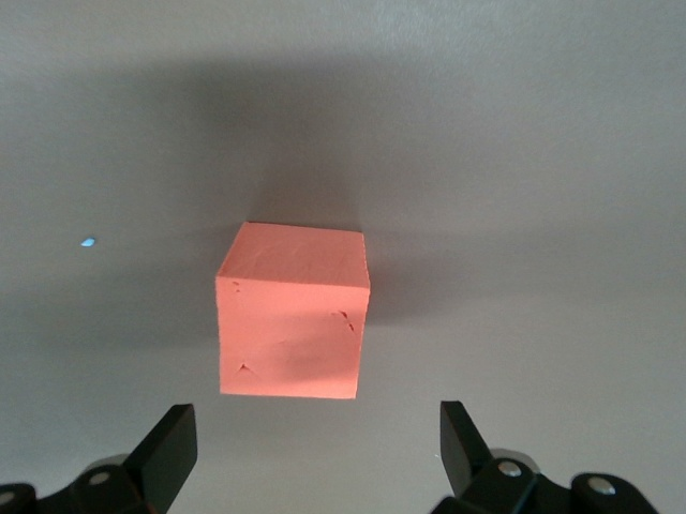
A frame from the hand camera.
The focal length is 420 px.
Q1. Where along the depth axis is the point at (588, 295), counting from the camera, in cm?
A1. 25.3 cm.

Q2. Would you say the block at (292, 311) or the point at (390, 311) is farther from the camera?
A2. The point at (390, 311).

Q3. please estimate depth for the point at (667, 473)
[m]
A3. 0.329 m.

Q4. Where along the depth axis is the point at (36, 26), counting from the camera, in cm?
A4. 18.2 cm.

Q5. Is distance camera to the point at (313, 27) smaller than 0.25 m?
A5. Yes.

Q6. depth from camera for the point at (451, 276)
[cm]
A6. 24.5 cm.

